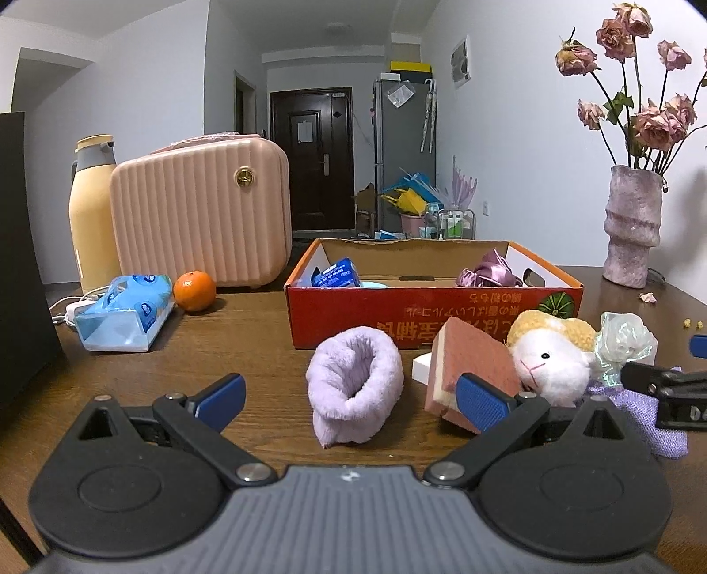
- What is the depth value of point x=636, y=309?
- Point x=636, y=309 sits about 1.3 ft away.
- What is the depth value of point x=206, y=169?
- Point x=206, y=169 sits about 1.4 ft away.
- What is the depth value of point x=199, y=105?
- Point x=199, y=105 sits about 7.1 ft away.
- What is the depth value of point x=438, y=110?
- Point x=438, y=110 sits about 8.4 ft away.
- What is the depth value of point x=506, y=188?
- Point x=506, y=188 sits about 4.9 ft away.
